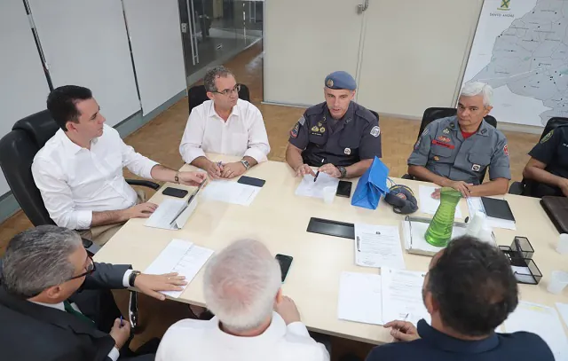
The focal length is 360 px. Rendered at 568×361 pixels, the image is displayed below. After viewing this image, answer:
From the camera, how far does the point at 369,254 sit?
1571mm

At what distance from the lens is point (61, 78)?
3.33 meters

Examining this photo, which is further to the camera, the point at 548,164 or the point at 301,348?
the point at 548,164

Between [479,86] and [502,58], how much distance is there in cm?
293

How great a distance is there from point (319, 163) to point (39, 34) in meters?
2.62

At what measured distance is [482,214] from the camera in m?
1.56

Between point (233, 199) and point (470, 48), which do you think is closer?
point (233, 199)

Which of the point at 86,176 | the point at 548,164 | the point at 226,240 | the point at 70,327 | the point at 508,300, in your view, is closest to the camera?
the point at 508,300

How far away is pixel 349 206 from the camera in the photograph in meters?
1.91

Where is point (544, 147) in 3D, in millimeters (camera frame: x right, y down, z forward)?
(1701, -214, 2355)

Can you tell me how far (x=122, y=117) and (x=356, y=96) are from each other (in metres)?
3.05

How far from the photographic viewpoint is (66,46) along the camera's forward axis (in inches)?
131

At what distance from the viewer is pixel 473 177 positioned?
7.54 feet

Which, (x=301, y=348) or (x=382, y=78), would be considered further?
(x=382, y=78)

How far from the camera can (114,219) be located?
1935mm

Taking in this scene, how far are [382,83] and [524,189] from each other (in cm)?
284

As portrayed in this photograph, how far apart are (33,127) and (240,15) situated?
604cm

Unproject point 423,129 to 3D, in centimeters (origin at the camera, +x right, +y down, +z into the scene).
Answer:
(99, -36, 255)

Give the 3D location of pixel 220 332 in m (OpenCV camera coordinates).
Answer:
(-0.17, 0.40, 0.96)

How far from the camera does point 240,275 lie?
36.1 inches

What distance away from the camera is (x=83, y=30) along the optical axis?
353 centimetres

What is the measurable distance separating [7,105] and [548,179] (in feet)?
12.9

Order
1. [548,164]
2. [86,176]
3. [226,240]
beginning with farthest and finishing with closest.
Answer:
[548,164] → [86,176] → [226,240]
